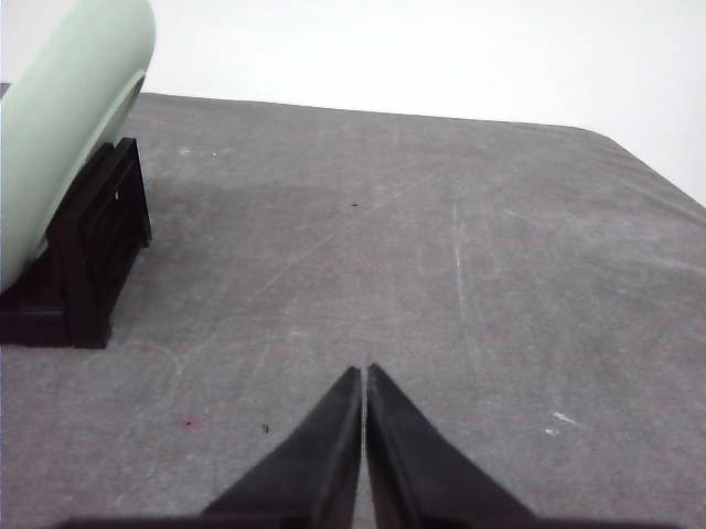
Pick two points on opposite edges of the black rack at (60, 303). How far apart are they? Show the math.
Actual span ≈ 13.4 cm
Edge pixels: (43, 345), (130, 139)
Span in pixels = √((130 - 43)² + (345 - 139)²) = 224 px
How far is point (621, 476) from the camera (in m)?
0.240
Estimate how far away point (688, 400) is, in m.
0.286
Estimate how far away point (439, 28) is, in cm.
63.8
